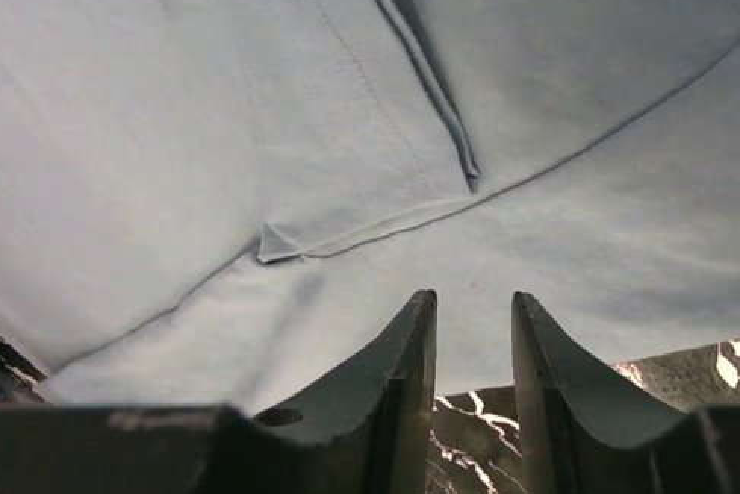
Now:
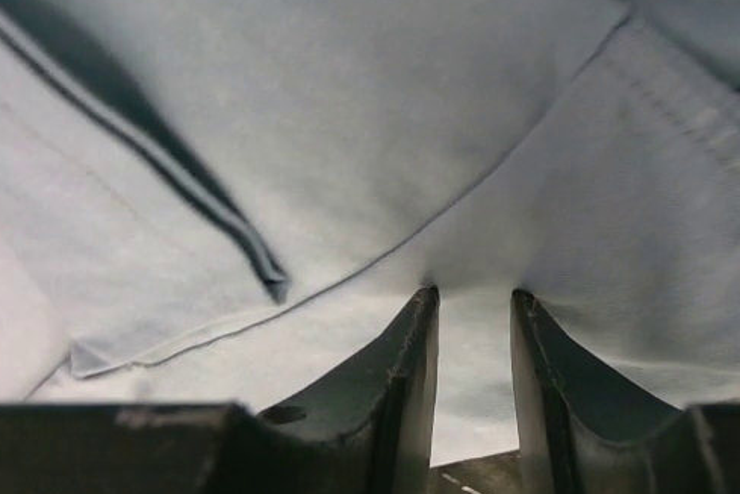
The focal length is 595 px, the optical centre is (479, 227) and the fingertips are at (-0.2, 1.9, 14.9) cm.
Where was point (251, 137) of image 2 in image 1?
[491, 40]
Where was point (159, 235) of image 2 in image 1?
[387, 125]
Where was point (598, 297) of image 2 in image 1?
out of view
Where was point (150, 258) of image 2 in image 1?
[369, 147]
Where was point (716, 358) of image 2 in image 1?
out of view
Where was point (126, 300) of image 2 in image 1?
[329, 188]
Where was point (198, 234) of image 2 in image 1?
[421, 125]
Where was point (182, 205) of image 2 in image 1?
[419, 96]
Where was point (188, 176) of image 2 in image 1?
[430, 71]
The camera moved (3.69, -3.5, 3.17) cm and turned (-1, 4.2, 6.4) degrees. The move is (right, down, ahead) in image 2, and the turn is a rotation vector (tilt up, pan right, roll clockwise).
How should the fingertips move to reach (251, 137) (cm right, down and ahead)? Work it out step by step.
Same point in image 1: (491, 40)
Lens distortion: small
Corrected for the turn = (491, 40) rotated by (1, -4.2, -6.4) degrees = (426, 30)
Disparity in x = 426 − 251 = 175 px
Pixels from centre = 426 − 479 = -53 px
Depth = (focal length × move right − pixels from centre × move ahead) ÷ disparity = (595 × 3.69 − (-53) × 3.17) ÷ 175 = (2195.55 − (-168.01)) ÷ 175 = 2363.56 ÷ 175 = 13.5 cm
Right of the camera = (x − centre x) × depth ÷ focal length = (251 − 479) × 13.5 ÷ 595 = -5.2 cm
Down from the camera = (y − centre y) × depth ÷ focal length = (137 − 227) × 13.5 ÷ 595 = -2.0 cm
Offset = (right, down, depth) − fingertips = (-5.2, -2.0, 13.5) − (-0.2, 1.9, 14.9) = (-5.0, -3.9, -1.4) cm
If I closed now, would that point be between the fingertips? no
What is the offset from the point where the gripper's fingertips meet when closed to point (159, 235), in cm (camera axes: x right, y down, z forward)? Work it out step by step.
Same point in image 1: (387, 125)
Lens distortion: small
Corrected for the turn = (387, 125) rotated by (1, -4.2, -6.4) degrees = (330, 126)
Disparity in x = 330 − 159 = 171 px
Pixels from centre = 330 − 479 = -149 px
Depth = (focal length × move right − pixels from centre × move ahead) ÷ disparity = (595 × 3.69 − (-149) × 3.17) ÷ 171 = (2195.55 − (-472.33)) ÷ 171 = 2667.88 ÷ 171 = 15.6 cm
Right of the camera = (x − centre x) × depth ÷ focal length = (159 − 479) × 15.6 ÷ 595 = -8.4 cm
Down from the camera = (y − centre y) × depth ÷ focal length = (235 − 227) × 15.6 ÷ 595 = 0.2 cm
Offset = (right, down, depth) − fingertips = (-8.4, 0.2, 15.6) − (-0.2, 1.9, 14.9) = (-8.2, -1.7, 0.7) cm
If I closed now, would that point be between the fingertips? no
